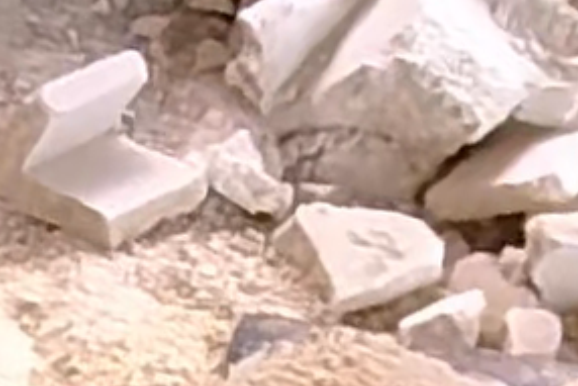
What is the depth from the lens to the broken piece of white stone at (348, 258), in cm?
78.6
